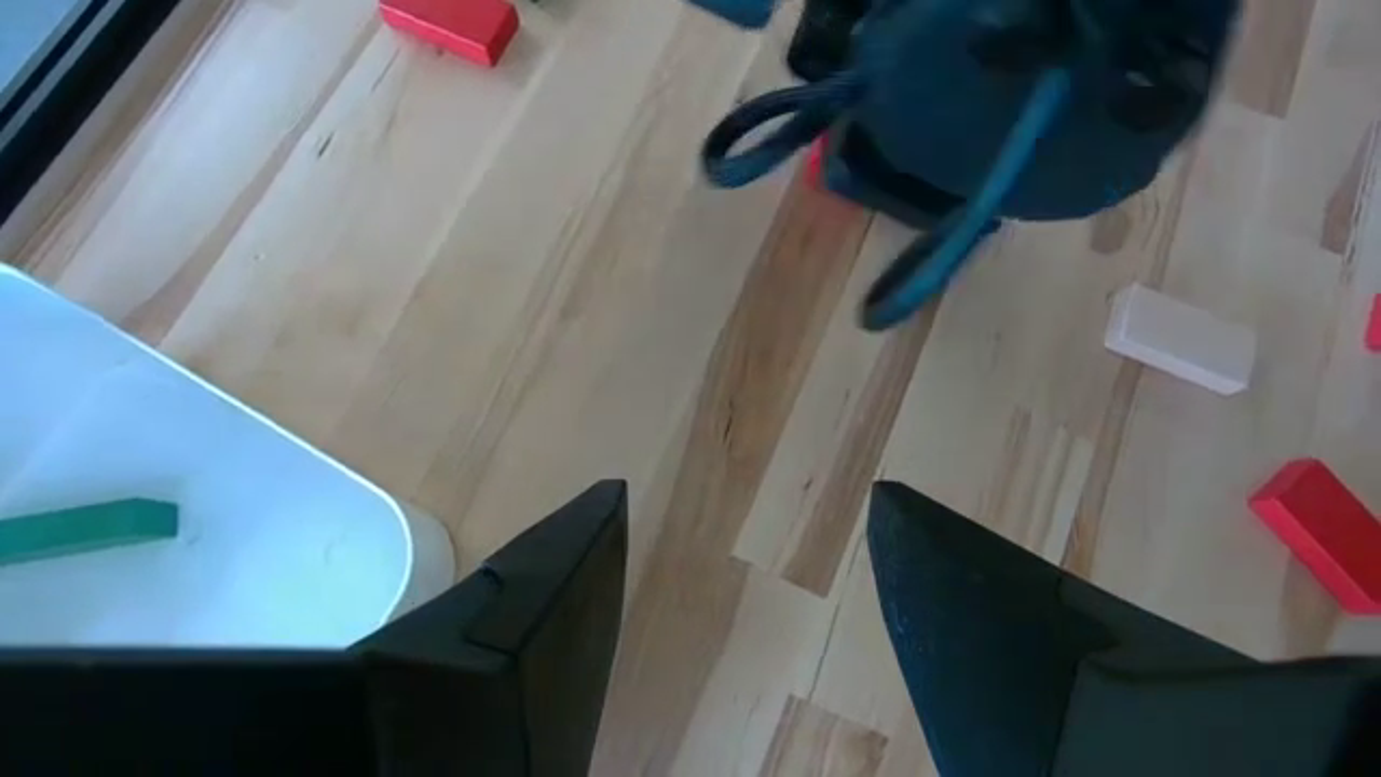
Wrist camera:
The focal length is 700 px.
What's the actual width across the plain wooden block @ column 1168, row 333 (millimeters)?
32 millimetres
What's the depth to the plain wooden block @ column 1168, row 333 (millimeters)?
314 millimetres
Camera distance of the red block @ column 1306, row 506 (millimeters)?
296 millimetres
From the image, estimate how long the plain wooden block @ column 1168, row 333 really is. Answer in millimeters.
65 millimetres
